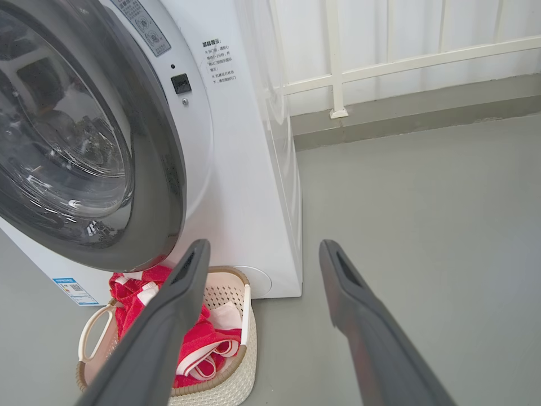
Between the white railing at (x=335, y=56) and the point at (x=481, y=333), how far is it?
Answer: 96.9 cm
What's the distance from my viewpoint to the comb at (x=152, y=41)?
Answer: not visible
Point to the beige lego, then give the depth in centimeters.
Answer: not found
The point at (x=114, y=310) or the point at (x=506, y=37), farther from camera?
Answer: the point at (x=506, y=37)
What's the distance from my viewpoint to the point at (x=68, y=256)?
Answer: 47.4 cm
